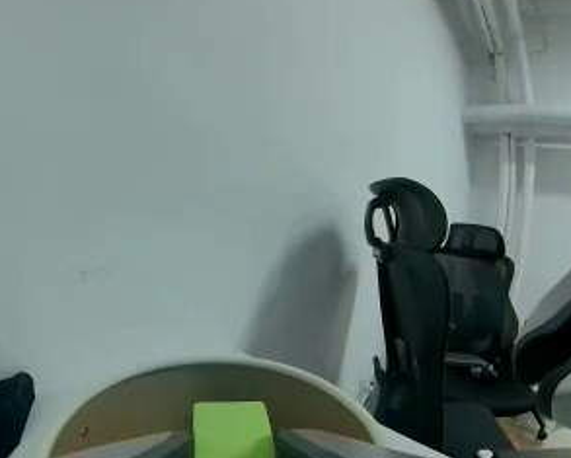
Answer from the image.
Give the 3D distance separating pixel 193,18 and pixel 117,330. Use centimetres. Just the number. 63.3
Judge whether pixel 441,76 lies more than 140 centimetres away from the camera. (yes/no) Yes.
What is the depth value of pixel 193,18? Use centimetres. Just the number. 54.2
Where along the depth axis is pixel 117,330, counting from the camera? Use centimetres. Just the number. 44.0
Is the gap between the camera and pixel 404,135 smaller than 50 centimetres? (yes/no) No.
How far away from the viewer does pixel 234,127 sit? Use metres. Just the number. 0.630
